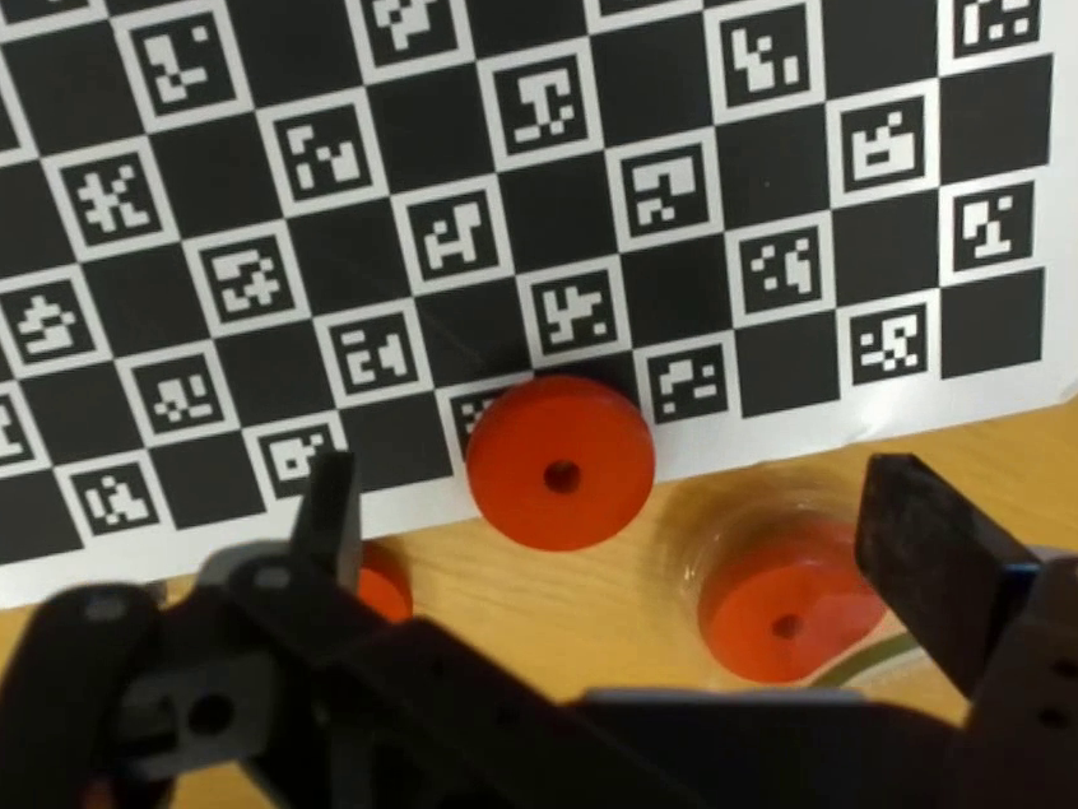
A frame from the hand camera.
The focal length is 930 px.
which farther the orange-red disc seen at <385, 584> or the orange round block seen at <561, 447>	the orange-red disc
the orange round block seen at <561, 447> - width	4cm
